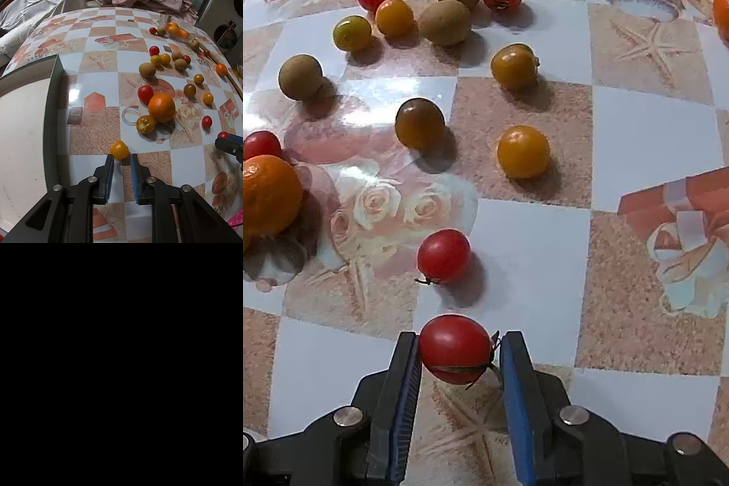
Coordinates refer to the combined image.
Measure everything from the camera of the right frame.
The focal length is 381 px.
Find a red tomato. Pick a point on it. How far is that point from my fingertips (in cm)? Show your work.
Where the fingertips would meet: pixel (462, 353), depth ≈ 12.9 cm
Red tomato: pixel (455, 347), depth ≈ 11.0 cm
Ahead = object depth - fingertip depth = 11.0 - 12.9 = -1.9 cm
Right of the fingertips ≈ -0.2 cm
Down from the fingertips ≈ -0.7 cm
Total distance = √(ahead² + right² + down²) = √((-1.9)² + (-0.2)² + (-0.7)²) = 2.0 cm
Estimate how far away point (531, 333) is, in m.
0.144
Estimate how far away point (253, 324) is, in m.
0.167
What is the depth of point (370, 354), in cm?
15.3
